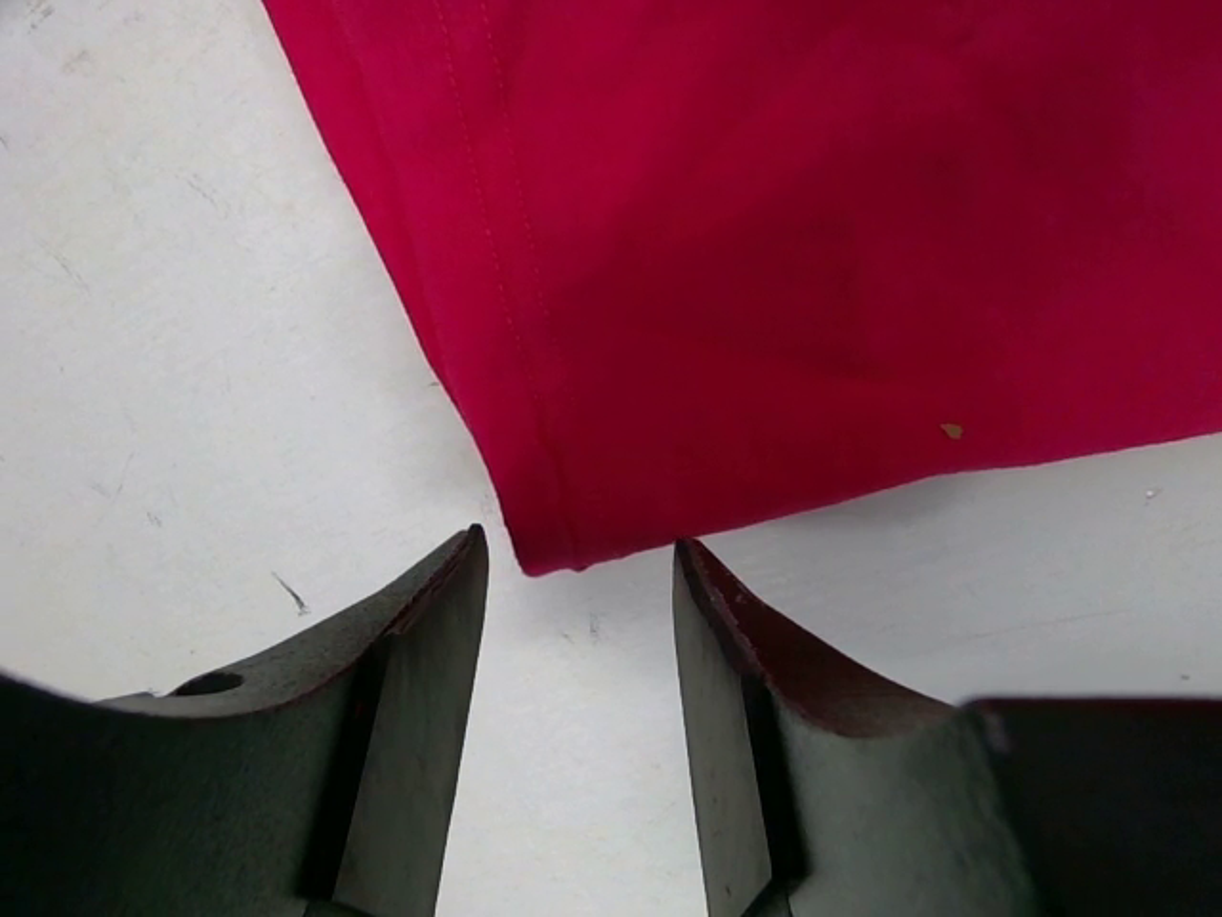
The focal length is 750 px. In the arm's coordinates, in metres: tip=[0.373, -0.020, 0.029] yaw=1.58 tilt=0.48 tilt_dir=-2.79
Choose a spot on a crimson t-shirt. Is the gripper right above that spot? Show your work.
Crimson t-shirt: at (802, 249)
Spot straight below the gripper: (581, 545)
Error right in the picture ≈ 0.038 m
Error up in the picture ≈ 0.059 m
Picture right, in the arm's axes = (cos(yaw), sin(yaw)) = (cos(1.58), sin(1.58)) = (-0.009, 1.000)
Picture up, in the arm's axes = (-sin(yaw), cos(yaw)) = (-1.000, -0.009)
Move = error right * picture right + error up * picture up = 0.038 * (-0.009, 1.000) + 0.059 * (-1.000, -0.009) = (-0.059, 0.037) m
New position = tip + move = (0.373, -0.020) + (-0.059, 0.037) = (0.314, 0.017) m
Distance to move = sqrt((-0.059)^2 + 0.037^2) = 0.070 m
Lined up (within 0.02 m)? 0.070 >= 0.02, so no
